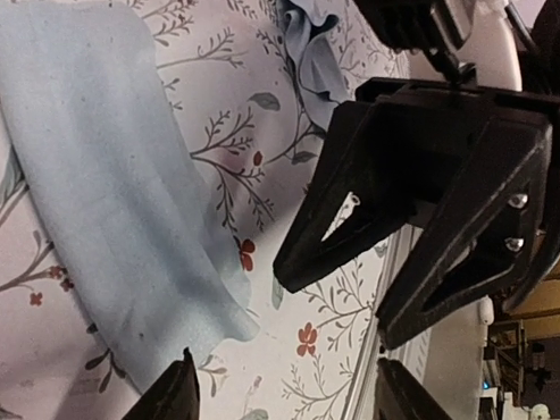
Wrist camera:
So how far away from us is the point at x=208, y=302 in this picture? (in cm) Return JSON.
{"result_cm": 14.0}
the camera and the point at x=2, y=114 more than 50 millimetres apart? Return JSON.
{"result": true}
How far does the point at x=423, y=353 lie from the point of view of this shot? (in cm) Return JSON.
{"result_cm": 32.7}
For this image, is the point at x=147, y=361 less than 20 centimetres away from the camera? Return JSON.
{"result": true}
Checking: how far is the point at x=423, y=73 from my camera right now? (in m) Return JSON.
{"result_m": 0.156}
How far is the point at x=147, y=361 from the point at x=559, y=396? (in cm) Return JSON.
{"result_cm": 405.8}
